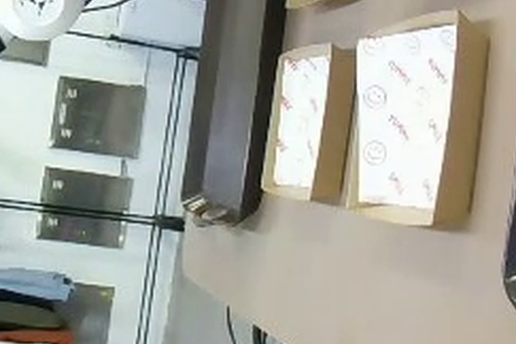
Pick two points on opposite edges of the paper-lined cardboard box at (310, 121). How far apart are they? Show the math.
Actual size ≈ 14.4 cm
Opposite edges: (300, 197), (321, 46)
Size in the image = √((321 − 300)² + (197 − 46)²) = 152 px
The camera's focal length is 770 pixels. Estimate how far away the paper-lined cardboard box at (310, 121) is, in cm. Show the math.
Distance from the camera = focal length × actual size / size in the image = 770 × 14.4 / 152 = 72.9 cm
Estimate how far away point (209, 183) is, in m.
1.068
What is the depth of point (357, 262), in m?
0.635
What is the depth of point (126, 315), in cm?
431.9
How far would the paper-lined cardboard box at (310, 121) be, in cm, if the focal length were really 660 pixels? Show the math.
Distance from the camera = focal length × actual size / size in the image = 660 × 14.4 / 152 = 62.5 cm
